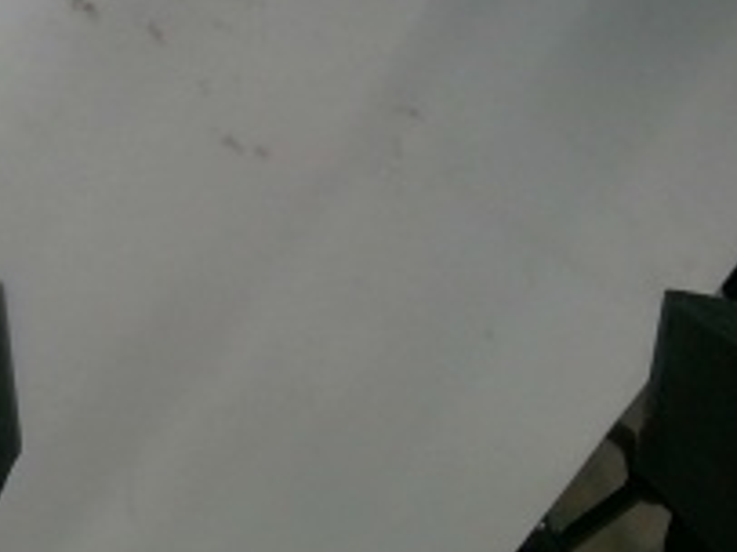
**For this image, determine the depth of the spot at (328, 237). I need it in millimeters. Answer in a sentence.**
The distance from the camera to the spot at (328, 237) is 267 millimeters.

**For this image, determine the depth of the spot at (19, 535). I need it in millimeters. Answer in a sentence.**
The distance from the camera to the spot at (19, 535) is 253 millimeters.

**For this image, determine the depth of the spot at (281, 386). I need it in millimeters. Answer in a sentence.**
The distance from the camera to the spot at (281, 386) is 266 millimeters.

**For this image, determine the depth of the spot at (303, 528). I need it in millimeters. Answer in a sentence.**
The distance from the camera to the spot at (303, 528) is 269 millimeters.

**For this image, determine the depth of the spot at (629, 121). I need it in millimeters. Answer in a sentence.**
The distance from the camera to the spot at (629, 121) is 285 millimeters.

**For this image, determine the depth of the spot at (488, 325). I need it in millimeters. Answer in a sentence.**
The distance from the camera to the spot at (488, 325) is 278 millimeters.

